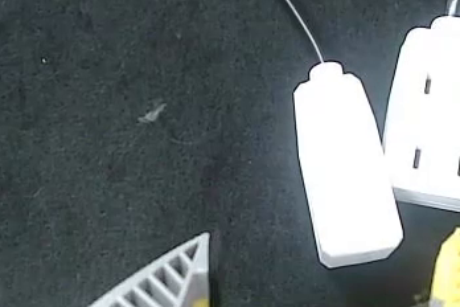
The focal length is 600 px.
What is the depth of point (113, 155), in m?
0.182
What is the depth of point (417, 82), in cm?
16.3
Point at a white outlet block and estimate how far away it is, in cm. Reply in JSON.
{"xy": [444, 103], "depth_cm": 16.0}
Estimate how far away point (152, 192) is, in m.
0.179
